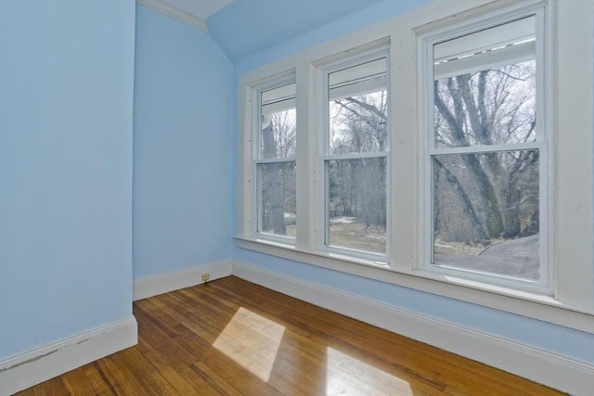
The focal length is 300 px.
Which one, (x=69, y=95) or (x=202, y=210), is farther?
(x=202, y=210)

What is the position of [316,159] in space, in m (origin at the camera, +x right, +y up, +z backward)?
(0.17, 0.36, -2.77)

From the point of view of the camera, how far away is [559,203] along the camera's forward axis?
1613 mm

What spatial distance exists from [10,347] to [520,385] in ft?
8.91

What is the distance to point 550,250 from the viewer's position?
5.49 ft

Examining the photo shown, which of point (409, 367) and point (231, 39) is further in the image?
point (231, 39)

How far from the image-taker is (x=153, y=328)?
225 centimetres

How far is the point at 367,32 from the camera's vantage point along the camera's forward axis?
2320 mm

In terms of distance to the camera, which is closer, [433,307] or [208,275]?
[433,307]

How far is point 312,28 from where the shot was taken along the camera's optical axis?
2.68 metres

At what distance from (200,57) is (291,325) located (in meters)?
2.80

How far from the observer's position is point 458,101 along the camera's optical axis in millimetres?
2027

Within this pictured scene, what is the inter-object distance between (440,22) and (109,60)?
2.16 m

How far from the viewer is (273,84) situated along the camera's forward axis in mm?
3219

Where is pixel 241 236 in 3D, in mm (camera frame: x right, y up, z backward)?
(-621, -438, -3406)

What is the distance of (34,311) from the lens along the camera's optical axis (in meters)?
1.67

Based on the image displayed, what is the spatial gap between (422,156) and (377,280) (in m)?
0.98

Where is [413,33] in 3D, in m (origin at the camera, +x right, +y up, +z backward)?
(0.81, 1.14, -2.10)

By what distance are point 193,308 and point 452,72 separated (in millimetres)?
2710

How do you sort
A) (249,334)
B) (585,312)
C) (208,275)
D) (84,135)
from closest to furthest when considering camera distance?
(585,312) < (84,135) < (249,334) < (208,275)

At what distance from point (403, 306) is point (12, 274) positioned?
2.37 meters

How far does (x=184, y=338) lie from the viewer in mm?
2111

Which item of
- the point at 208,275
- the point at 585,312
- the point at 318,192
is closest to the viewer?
the point at 585,312
